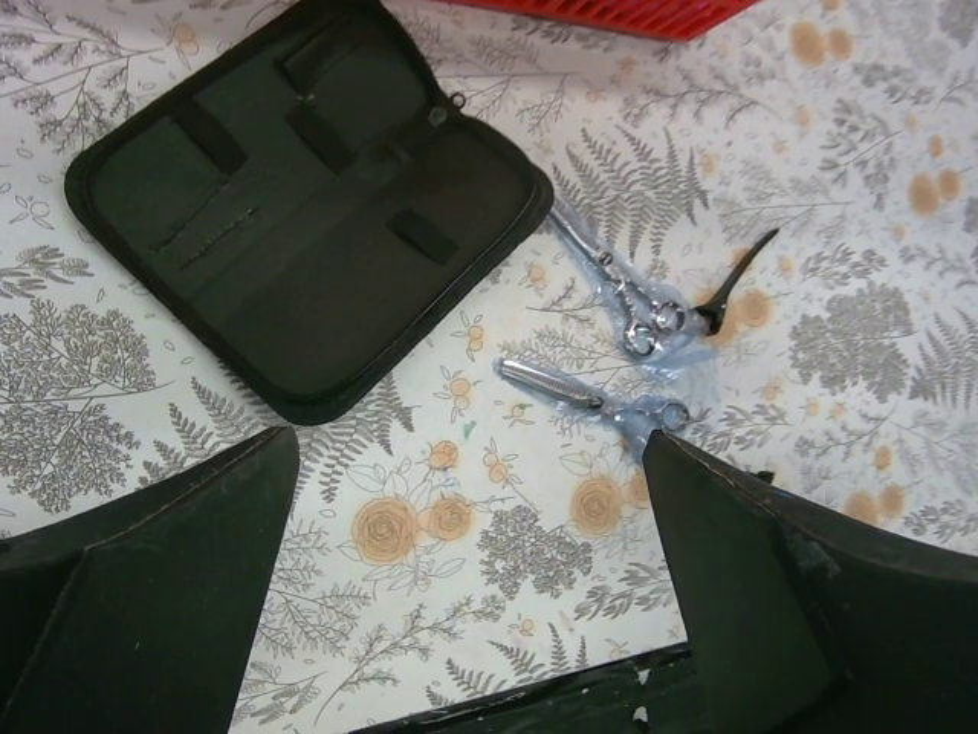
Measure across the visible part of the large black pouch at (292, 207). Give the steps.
Real span ≈ 21.2 cm
Opposite edges: (178, 317), (432, 73)
Span in pixels = sqrt((432 - 178)^2 + (317 - 73)^2) = 352 px
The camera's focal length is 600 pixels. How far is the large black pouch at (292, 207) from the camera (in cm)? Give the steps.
Depth = focal length * real span / span in pixels = 600 * 21.2 / 352 = 36.1 cm
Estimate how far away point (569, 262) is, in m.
0.414
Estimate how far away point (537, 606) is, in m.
0.393
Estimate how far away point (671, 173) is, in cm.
44.9
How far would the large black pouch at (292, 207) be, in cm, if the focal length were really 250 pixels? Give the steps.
Depth = focal length * real span / span in pixels = 250 * 21.2 / 352 = 15.1 cm
